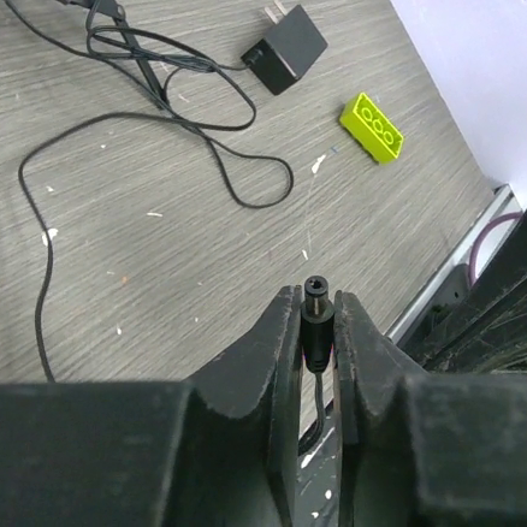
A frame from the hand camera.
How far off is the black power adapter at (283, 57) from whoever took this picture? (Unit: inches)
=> 16.2in
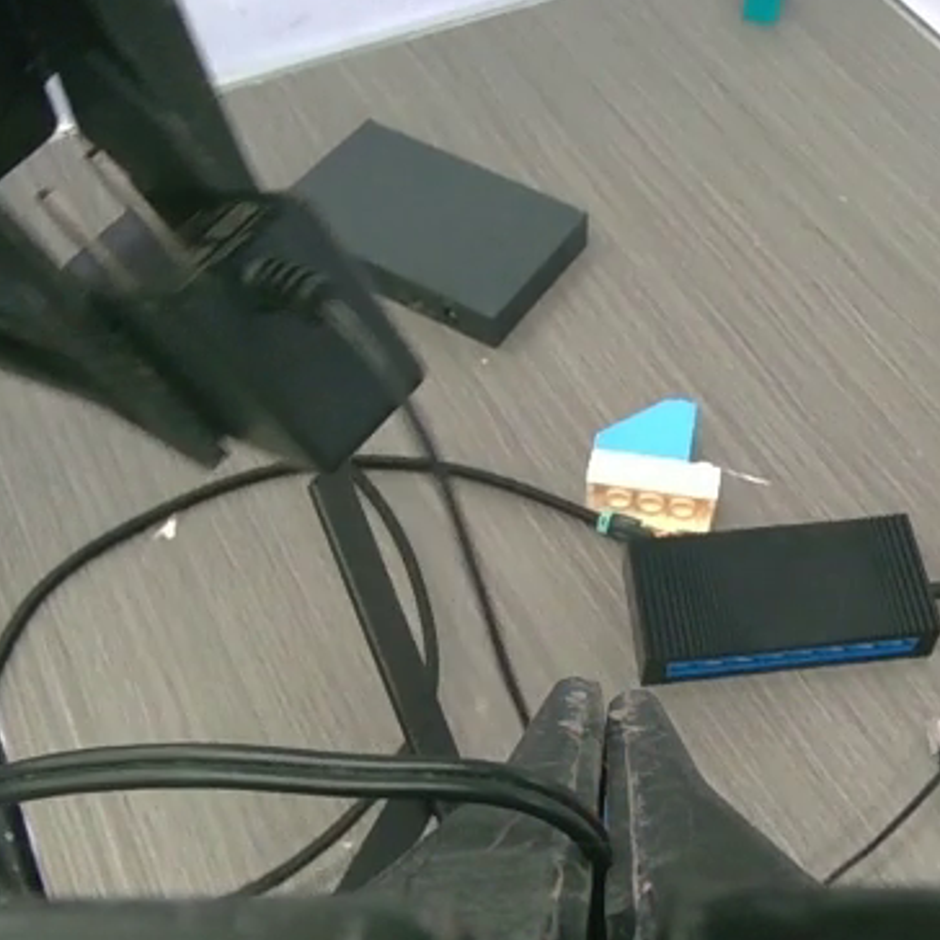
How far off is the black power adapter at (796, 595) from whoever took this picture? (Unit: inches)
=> 20.4in
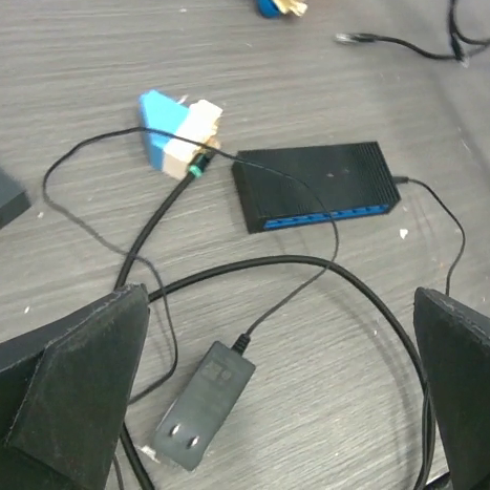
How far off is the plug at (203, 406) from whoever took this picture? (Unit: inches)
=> 10.7in
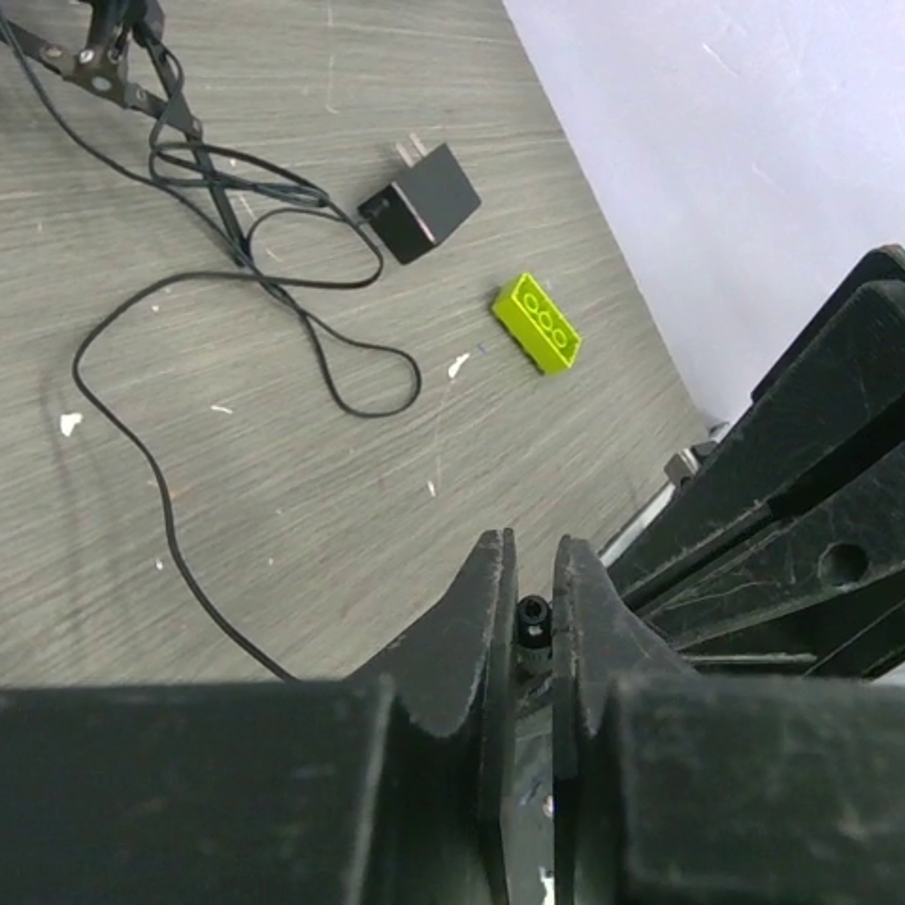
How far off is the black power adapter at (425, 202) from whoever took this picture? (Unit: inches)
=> 18.4in
